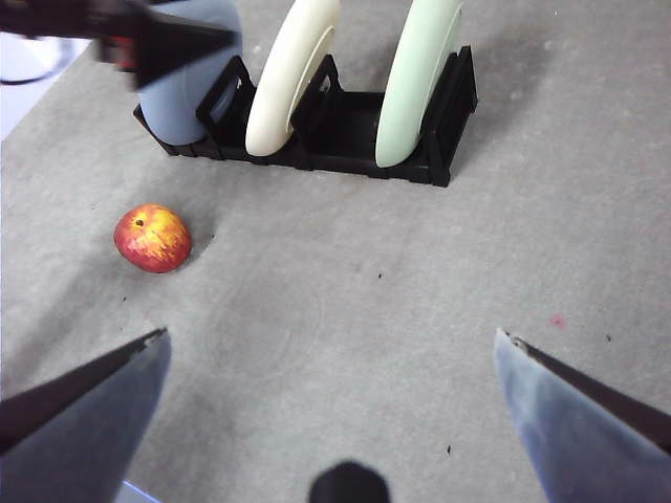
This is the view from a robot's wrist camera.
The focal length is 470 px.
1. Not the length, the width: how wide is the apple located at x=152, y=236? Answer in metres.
It's about 0.078m across.
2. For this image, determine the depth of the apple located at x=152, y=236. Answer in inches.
Its depth is about 19.5in.
